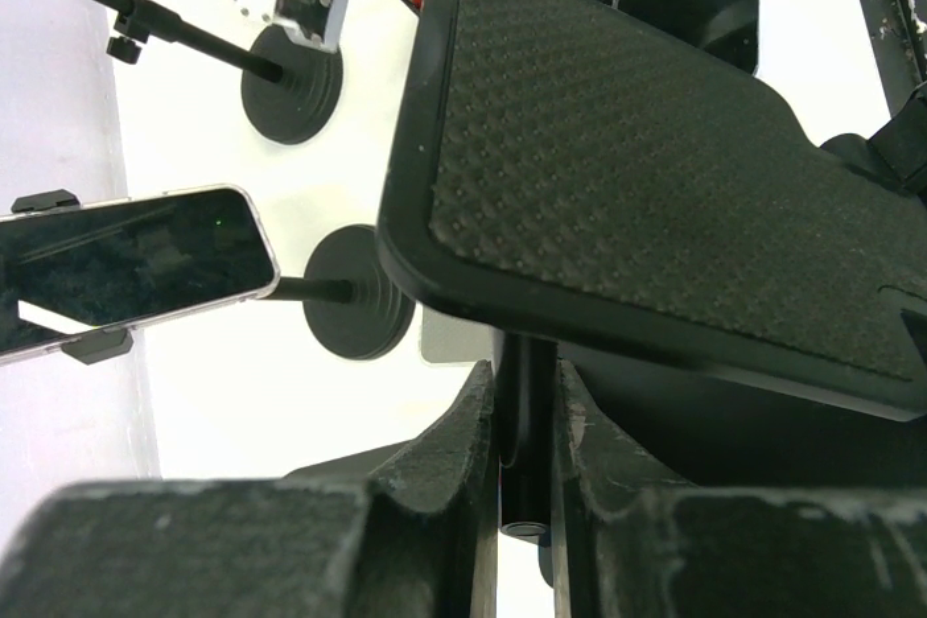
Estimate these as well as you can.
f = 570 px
Input: If we cropped this photo down to only its right half, would the black phone still be in it?
Options: yes | no
Output: no
Input: Camera's-eye view: which sideways move, left or right, would risk hitting the black phone?
Options: left | right
Output: left
